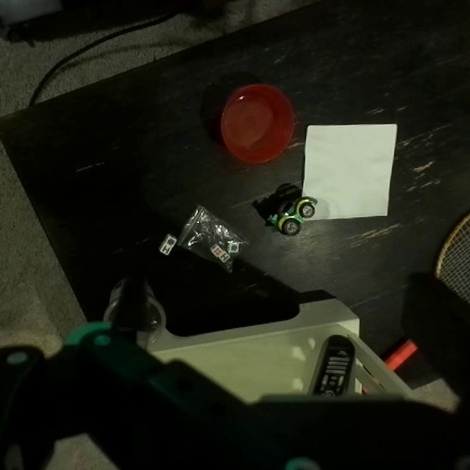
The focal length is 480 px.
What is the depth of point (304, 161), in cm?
84.1
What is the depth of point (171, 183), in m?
0.816
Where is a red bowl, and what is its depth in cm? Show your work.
Location: (258, 116)
Edge pixels: (257, 84), (257, 162)
Apparent size = 162 - 84 = 78 px
True size: about 12.4 cm
Distance = focal length * true size / apparent size = 480 * 12.4 / 78 = 76.3 cm
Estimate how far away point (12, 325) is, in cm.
128.5
